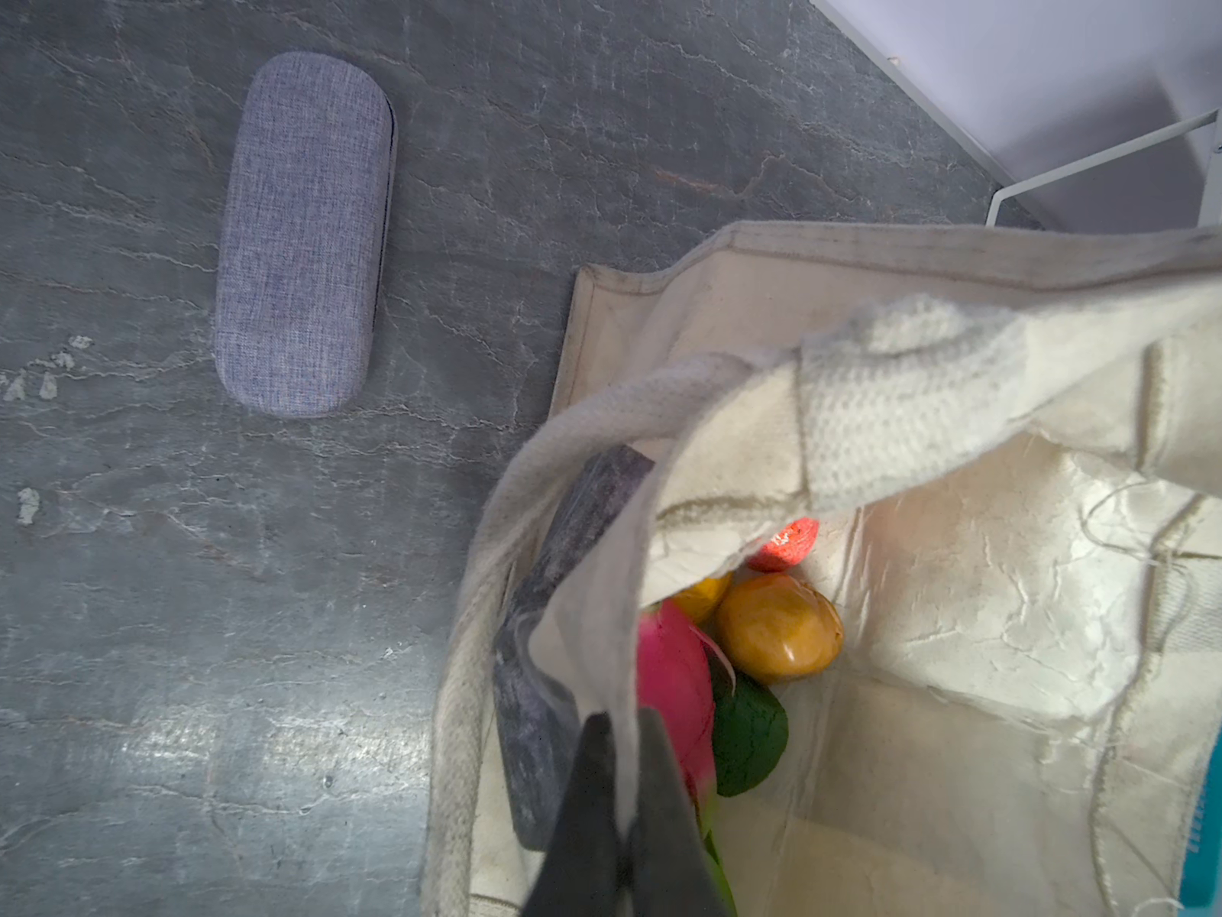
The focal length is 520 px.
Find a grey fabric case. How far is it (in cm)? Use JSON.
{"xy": [309, 186], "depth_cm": 23.6}
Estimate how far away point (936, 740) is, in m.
0.283
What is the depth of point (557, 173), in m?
0.320
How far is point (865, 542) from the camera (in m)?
0.317
